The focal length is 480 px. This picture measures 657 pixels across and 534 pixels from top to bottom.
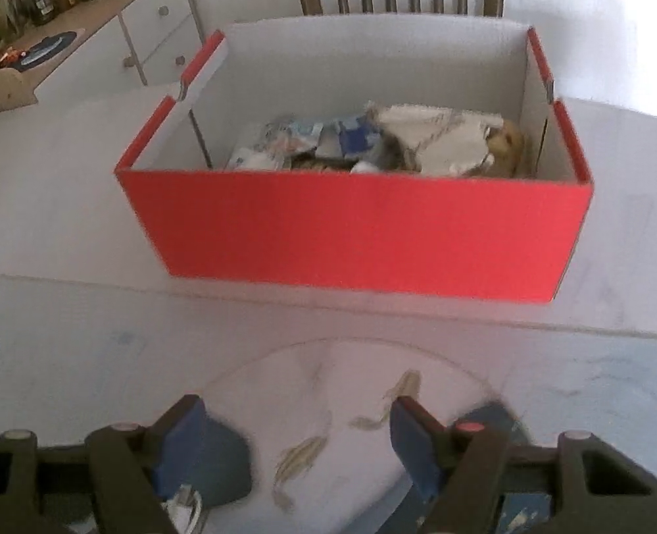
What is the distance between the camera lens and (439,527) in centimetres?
6.0

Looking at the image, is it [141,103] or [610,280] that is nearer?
[610,280]

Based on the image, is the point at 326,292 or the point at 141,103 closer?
the point at 326,292

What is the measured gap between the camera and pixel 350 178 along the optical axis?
0.821 feet

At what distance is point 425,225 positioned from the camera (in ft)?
0.887

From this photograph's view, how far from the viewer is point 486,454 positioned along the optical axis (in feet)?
0.265

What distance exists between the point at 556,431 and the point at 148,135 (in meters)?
0.322

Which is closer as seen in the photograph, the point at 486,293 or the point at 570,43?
the point at 486,293

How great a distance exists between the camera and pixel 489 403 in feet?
0.900

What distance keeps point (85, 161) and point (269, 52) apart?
24.0 centimetres

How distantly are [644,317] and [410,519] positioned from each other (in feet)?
0.706

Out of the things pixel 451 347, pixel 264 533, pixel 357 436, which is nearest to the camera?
pixel 264 533

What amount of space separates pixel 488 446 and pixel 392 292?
249mm

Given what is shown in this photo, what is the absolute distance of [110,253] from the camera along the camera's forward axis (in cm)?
39.1

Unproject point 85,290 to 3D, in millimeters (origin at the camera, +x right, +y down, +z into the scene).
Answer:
(-198, 18, 367)

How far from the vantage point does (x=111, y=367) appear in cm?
31.8

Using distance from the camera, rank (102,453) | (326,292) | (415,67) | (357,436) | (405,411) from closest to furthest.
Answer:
1. (102,453)
2. (405,411)
3. (357,436)
4. (326,292)
5. (415,67)

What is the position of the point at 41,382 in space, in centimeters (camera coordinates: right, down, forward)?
(-21.4, 8.5, 31.5)

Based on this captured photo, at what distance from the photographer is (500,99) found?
1.350ft

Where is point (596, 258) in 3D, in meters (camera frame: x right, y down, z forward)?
(0.203, -0.009, 0.331)

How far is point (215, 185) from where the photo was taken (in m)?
0.271

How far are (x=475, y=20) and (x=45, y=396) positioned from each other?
450 mm

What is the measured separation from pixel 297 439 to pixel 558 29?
43.81 inches
